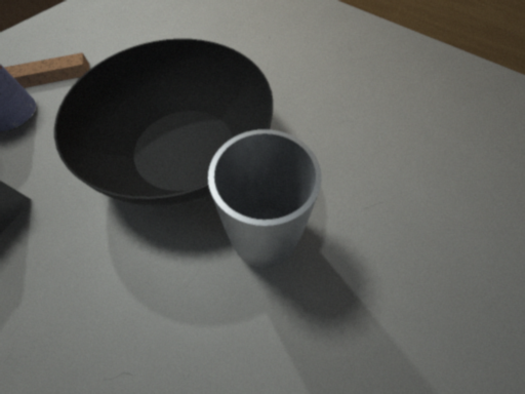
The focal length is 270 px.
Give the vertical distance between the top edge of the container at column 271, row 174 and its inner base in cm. 12
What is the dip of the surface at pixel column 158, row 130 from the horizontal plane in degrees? 0
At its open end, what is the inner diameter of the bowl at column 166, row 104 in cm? 22
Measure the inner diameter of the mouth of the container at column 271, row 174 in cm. 7
